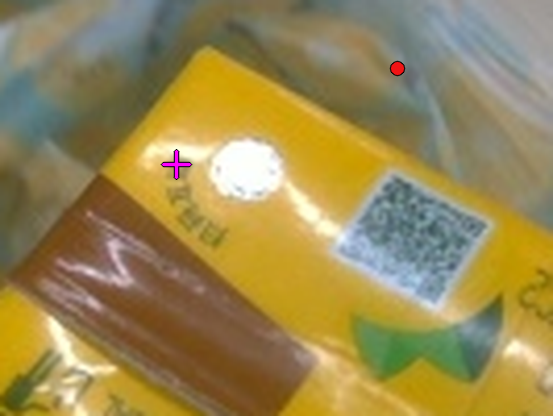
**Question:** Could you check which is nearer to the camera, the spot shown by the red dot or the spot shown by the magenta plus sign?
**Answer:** The spot shown by the magenta plus sign.

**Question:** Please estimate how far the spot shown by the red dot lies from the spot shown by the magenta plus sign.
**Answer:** 20.5 centimeters.

